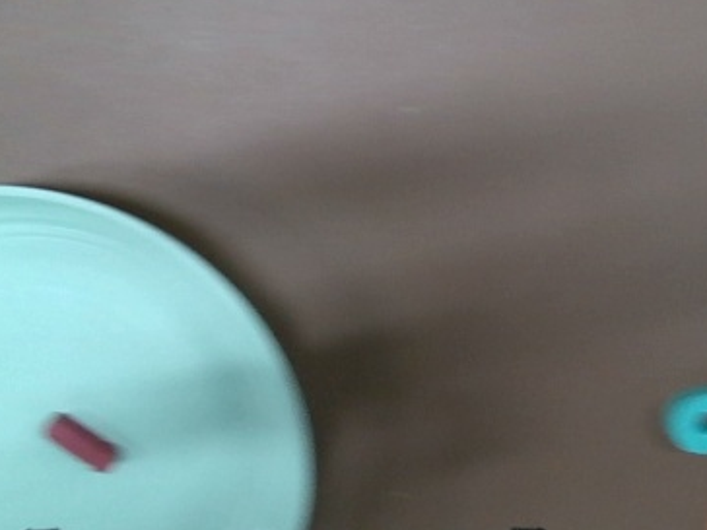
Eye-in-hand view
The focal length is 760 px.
<question>Estimate the distance between the camera and pixel [74, 400]. [centimeters]</question>
<answer>26.9</answer>
<question>Could you tell me how far apart pixel [540, 146] and pixel [88, 482] really are, in centimeters?</question>
<answer>20.4</answer>
<question>Find the distance between pixel [643, 331] and the camera. [centimeters]</question>
<answer>27.9</answer>
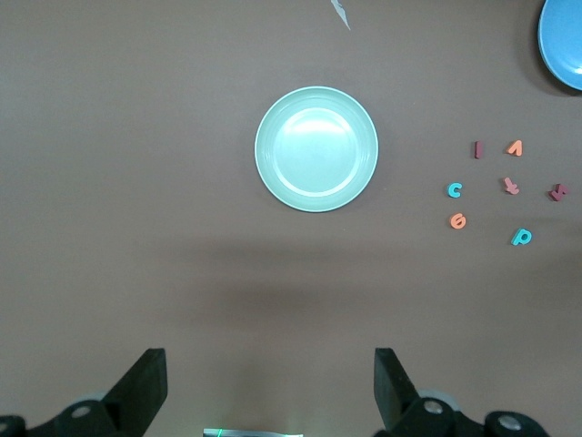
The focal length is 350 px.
<question>Estimate the distance between the camera and pixel [386, 167]. [centimeters]</question>
<answer>59.3</answer>
<question>Could you tell me how far apart pixel [206, 194] and pixel [22, 409] really are, in centimeters?</question>
<answer>55.7</answer>
<question>Find the distance between pixel [22, 409] and the camera. [centimeters]</question>
<answer>67.4</answer>
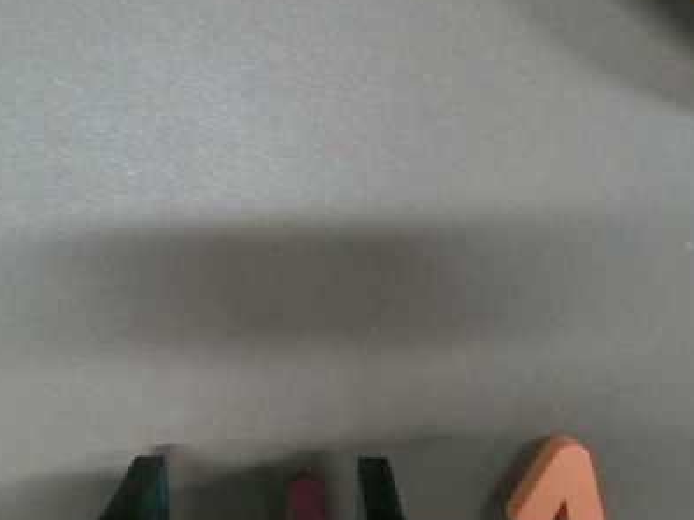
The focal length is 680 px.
<question>Estimate the distance between the camera and pixel [181, 259]. [centimeters]</question>
<answer>15.8</answer>
<question>Could you tell me how far apart pixel [192, 513] and pixel [23, 406] really are, in centimeters?</question>
<answer>4.7</answer>
<question>Find the distance between pixel [387, 97] and the camera. [centimeters]</question>
<answer>16.1</answer>
